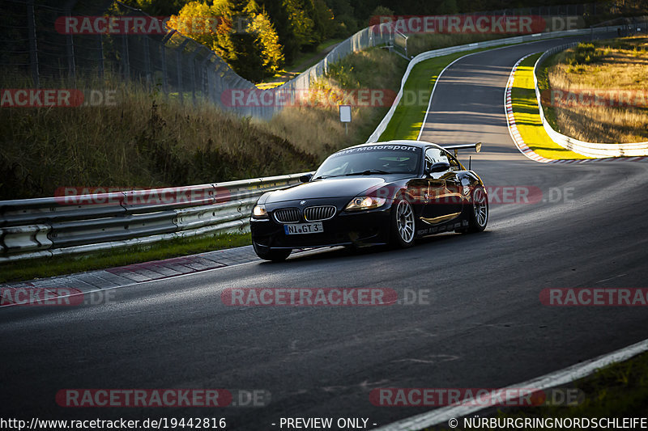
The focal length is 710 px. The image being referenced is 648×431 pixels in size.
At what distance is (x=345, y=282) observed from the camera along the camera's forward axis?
7.60 m

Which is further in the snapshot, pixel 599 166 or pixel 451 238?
pixel 599 166

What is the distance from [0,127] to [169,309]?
8.81 metres

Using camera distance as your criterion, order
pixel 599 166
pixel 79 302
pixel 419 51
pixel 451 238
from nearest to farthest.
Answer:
pixel 79 302 < pixel 451 238 < pixel 599 166 < pixel 419 51

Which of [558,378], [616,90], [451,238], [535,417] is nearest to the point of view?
[535,417]

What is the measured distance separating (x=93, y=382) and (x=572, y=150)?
3426cm

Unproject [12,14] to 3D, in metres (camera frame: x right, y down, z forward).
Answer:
(-6.34, -4.10, 14.48)

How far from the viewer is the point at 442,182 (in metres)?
11.1

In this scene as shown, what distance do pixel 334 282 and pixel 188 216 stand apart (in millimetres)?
5923

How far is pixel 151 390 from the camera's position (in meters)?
4.25

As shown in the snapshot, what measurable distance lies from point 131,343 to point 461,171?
7.75 metres

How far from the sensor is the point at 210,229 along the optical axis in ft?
43.9

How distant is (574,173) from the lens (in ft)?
76.6

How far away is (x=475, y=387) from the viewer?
3971mm

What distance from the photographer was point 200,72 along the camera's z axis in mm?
22750

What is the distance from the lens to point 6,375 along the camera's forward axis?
4.75 meters

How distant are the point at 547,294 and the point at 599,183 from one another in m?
14.2

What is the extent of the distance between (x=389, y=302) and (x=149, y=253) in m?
5.98

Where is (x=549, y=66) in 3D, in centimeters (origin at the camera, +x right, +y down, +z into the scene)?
(2075, -1371, 6544)

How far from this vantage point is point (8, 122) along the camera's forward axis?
1398 centimetres

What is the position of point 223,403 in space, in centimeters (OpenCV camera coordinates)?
(-56, 105, 395)

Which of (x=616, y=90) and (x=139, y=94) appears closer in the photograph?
(x=139, y=94)

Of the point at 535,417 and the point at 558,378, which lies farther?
the point at 558,378
